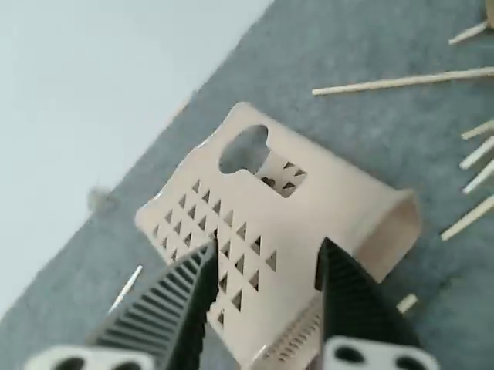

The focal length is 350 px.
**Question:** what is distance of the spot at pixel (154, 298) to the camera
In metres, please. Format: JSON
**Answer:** {"value_m": 0.096}

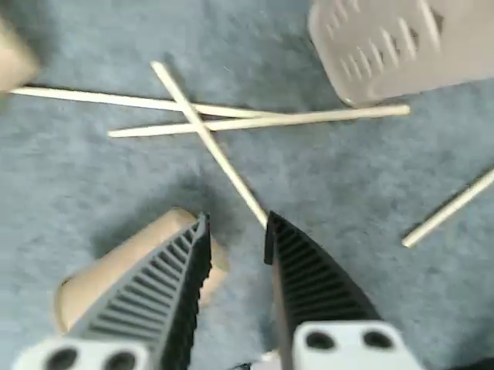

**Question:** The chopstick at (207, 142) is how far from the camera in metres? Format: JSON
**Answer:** {"value_m": 0.216}

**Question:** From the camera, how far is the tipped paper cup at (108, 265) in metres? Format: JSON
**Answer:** {"value_m": 0.192}

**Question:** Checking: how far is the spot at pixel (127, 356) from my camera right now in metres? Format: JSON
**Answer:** {"value_m": 0.072}

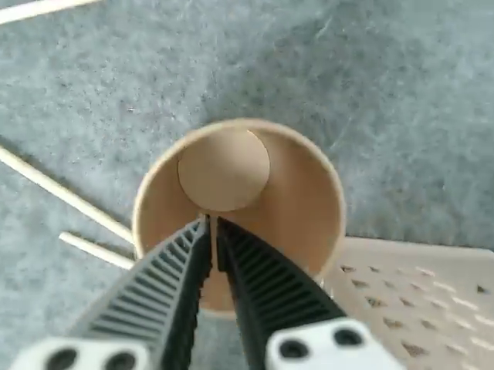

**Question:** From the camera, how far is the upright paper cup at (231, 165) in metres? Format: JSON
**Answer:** {"value_m": 0.192}

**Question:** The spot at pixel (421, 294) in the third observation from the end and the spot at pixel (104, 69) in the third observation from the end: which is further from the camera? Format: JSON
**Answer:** {"value": "spot at pixel (104, 69) in the third observation from the end"}

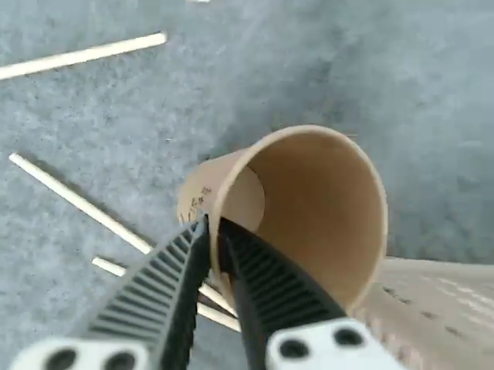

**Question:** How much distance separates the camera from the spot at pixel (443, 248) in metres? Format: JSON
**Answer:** {"value_m": 0.250}

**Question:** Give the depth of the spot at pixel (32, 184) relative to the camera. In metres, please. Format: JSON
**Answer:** {"value_m": 0.185}

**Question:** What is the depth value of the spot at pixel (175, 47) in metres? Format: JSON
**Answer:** {"value_m": 0.180}

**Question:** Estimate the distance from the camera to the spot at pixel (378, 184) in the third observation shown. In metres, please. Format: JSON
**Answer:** {"value_m": 0.221}

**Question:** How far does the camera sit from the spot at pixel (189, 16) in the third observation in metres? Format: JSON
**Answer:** {"value_m": 0.162}

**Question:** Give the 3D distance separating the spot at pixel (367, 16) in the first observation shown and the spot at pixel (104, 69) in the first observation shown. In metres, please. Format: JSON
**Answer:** {"value_m": 0.291}

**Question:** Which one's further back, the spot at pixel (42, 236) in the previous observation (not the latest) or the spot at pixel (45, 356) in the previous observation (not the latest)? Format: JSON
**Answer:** {"value": "spot at pixel (42, 236) in the previous observation (not the latest)"}

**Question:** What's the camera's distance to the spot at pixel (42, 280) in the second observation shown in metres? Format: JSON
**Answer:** {"value_m": 0.247}

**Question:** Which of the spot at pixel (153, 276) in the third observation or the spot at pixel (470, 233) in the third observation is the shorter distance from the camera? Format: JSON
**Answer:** {"value": "spot at pixel (153, 276) in the third observation"}

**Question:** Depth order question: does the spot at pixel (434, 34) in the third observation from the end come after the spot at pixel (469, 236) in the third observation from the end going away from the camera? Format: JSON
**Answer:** {"value": false}

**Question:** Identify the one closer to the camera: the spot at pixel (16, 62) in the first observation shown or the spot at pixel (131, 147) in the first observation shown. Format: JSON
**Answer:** {"value": "spot at pixel (16, 62) in the first observation shown"}

